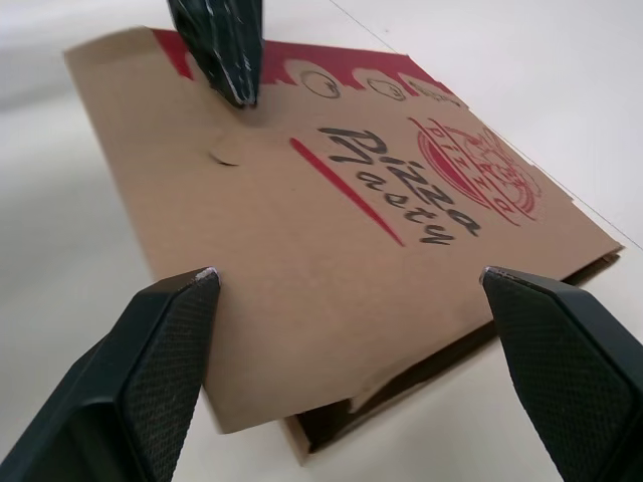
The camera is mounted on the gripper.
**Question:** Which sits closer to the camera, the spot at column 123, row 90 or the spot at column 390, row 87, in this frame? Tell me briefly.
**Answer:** Going with the spot at column 123, row 90.

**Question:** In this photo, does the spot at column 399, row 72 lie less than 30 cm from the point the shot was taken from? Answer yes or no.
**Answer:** Yes

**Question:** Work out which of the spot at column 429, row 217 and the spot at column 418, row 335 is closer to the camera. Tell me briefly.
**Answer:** Closer: the spot at column 418, row 335

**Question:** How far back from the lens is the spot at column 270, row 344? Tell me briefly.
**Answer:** About 9.5 cm.

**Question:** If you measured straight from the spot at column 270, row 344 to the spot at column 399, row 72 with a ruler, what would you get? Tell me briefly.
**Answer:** Just about 19.5 cm.

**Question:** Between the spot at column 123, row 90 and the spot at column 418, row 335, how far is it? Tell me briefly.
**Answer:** Approximately 12.7 cm.

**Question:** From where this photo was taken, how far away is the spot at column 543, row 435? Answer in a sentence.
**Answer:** Its depth is about 7.6 cm.

